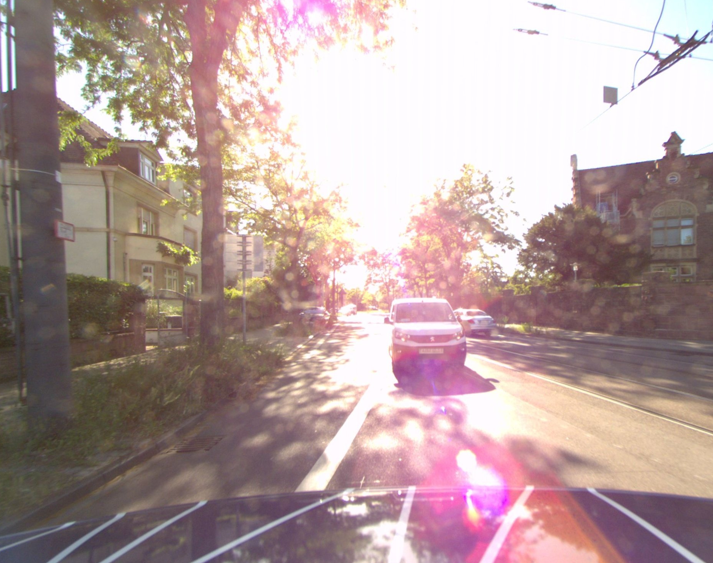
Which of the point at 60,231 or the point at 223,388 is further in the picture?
the point at 60,231

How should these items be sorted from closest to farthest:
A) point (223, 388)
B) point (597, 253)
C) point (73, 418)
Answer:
point (73, 418), point (223, 388), point (597, 253)

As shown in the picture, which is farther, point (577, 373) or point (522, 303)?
point (522, 303)

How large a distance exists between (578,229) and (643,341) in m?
13.8

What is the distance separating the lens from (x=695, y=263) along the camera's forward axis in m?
28.0

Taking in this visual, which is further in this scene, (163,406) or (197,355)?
(197,355)

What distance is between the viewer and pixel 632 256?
74.2ft

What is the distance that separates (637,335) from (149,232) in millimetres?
25737

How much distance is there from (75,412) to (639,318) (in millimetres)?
17769

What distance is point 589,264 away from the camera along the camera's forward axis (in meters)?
25.4

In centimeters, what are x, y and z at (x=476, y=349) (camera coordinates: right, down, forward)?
(456, 259, 1244)

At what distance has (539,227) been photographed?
2717cm

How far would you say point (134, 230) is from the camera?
2069cm

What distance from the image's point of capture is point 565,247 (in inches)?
995

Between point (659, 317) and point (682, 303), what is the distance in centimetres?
94

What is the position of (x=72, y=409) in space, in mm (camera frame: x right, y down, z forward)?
(-3336, 1569, 4676)

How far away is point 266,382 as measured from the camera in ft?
25.4

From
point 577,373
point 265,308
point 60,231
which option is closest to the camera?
point 577,373

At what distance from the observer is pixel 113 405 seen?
16.6 ft

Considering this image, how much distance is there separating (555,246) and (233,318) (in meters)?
23.1

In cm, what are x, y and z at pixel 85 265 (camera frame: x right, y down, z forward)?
(-1245, -62, 1893)

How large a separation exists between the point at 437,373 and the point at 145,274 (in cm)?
1762

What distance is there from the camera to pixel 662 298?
12.2 m
